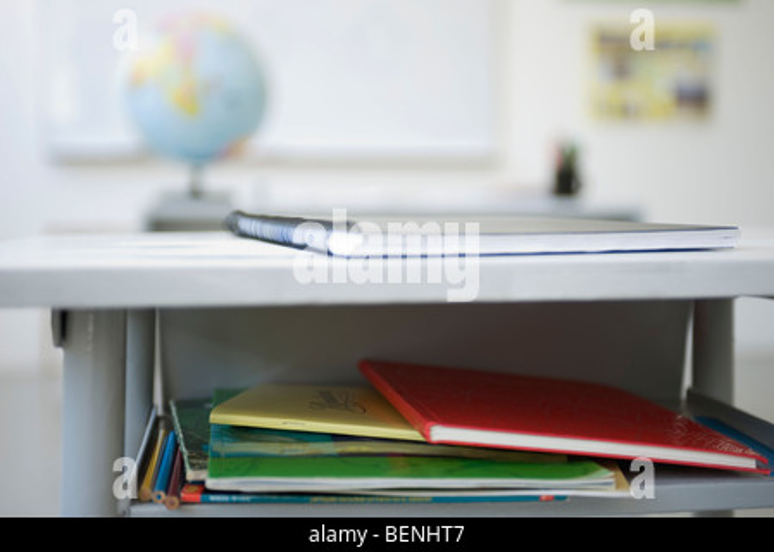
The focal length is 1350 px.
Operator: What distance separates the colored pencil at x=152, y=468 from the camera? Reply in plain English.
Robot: 915 mm or so.
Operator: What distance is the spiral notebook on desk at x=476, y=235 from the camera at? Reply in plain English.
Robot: Roughly 783 mm.
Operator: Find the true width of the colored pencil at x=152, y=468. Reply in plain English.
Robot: My estimate is 7 mm.
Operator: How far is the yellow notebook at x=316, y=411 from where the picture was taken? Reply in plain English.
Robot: That's 936 mm.
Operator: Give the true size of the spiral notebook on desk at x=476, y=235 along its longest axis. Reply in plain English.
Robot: About 302 mm.
